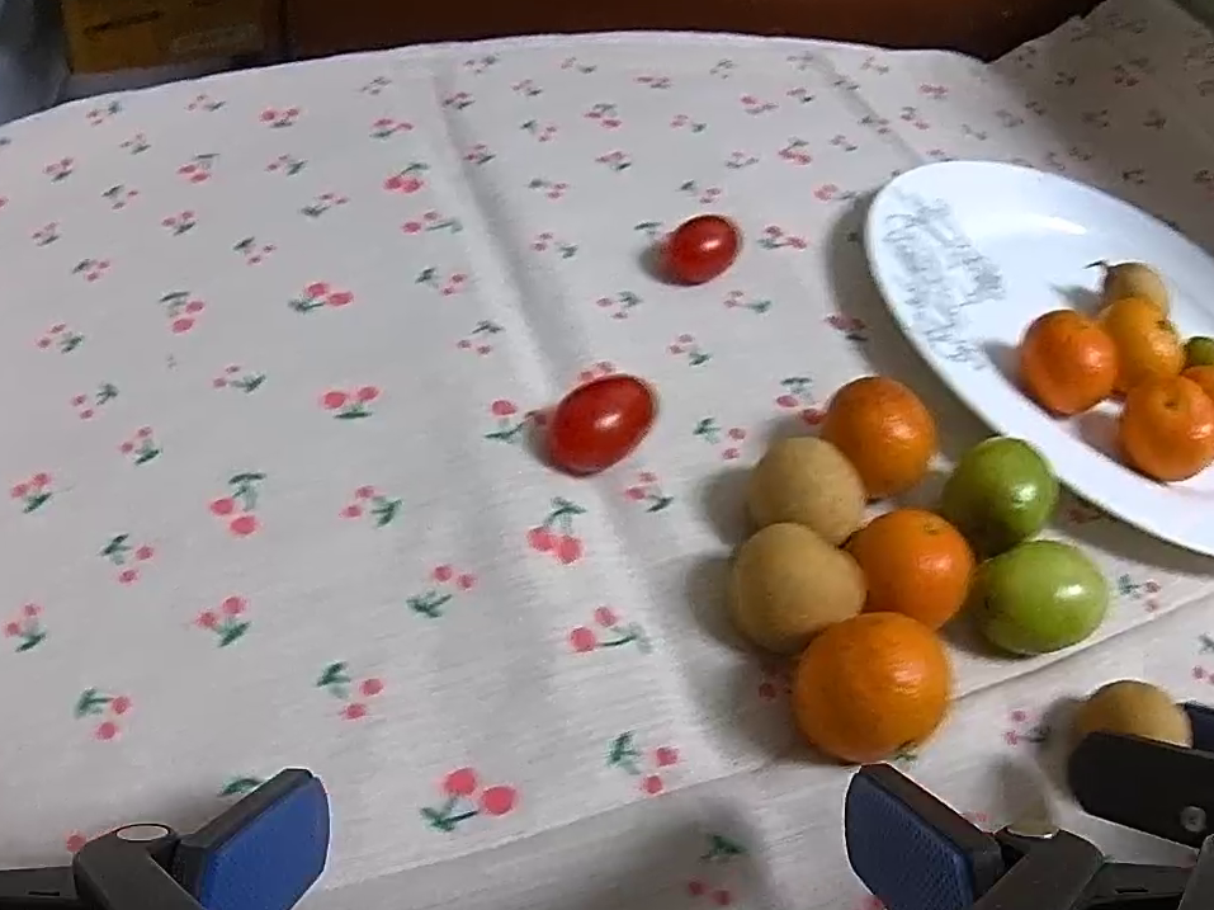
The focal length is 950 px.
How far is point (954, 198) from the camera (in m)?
0.329
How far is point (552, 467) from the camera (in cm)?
23.2
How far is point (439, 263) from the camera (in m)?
0.277
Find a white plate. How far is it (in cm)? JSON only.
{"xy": [971, 246], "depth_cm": 31.9}
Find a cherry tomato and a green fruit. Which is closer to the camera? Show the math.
Cherry tomato: pixel (604, 418), depth ≈ 22.7 cm
Green fruit: pixel (1042, 595), depth ≈ 20.6 cm
Comparison: 20.6 < 22.7
Closer: green fruit
